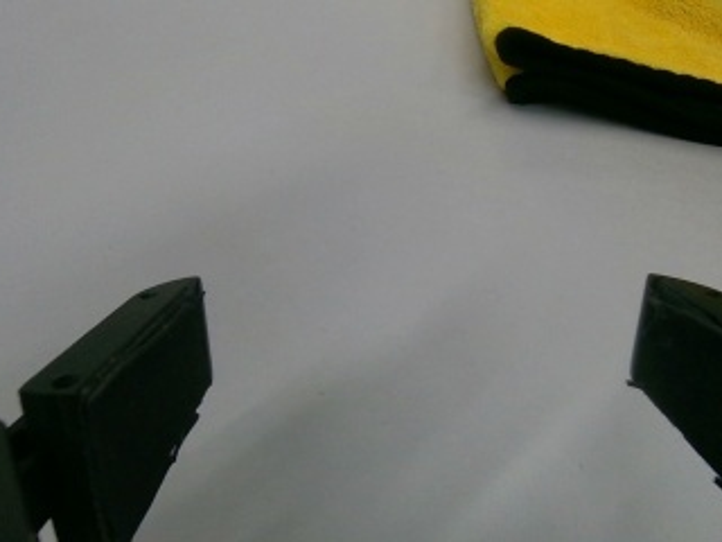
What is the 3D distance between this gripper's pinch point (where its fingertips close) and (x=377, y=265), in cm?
4.7

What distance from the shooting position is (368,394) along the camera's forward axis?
0.134m

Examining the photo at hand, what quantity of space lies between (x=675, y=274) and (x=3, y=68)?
270 millimetres

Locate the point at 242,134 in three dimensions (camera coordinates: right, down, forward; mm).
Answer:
(-46, -53, 188)

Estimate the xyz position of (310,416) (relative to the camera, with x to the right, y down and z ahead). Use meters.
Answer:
(-0.013, 0.038, 0.129)

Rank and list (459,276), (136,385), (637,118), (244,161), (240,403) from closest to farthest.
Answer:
(136,385)
(240,403)
(459,276)
(244,161)
(637,118)

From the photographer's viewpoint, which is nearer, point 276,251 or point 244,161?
point 276,251

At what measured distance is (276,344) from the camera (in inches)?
5.52

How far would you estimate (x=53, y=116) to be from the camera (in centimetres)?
18.6

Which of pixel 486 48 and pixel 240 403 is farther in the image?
pixel 486 48

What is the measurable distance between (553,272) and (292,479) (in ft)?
0.344

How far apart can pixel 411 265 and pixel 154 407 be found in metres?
0.101

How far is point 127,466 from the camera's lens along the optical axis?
6.7 cm

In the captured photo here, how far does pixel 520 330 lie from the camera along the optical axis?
0.148 meters

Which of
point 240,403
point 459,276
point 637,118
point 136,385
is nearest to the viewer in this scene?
point 136,385

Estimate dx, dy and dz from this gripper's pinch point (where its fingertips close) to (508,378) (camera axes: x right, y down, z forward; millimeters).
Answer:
(30, 24, 27)

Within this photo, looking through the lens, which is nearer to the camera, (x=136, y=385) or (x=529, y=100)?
(x=136, y=385)

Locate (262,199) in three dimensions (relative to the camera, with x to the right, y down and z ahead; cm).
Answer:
(-3.4, -2.5, 17.1)

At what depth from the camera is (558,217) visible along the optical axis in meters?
0.176

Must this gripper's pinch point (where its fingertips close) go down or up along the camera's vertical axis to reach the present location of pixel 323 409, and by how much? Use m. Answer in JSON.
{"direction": "down", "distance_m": 0.031}

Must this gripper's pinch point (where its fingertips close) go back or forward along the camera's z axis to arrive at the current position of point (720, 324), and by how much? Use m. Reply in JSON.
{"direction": "back", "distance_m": 0.041}

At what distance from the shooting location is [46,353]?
134mm

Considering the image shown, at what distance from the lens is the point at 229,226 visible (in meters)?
0.163

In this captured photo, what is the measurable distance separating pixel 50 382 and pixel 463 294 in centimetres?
11.8

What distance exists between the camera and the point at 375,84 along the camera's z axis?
0.213m

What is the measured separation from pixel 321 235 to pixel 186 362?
8.7cm

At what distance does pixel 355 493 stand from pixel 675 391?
7.5cm
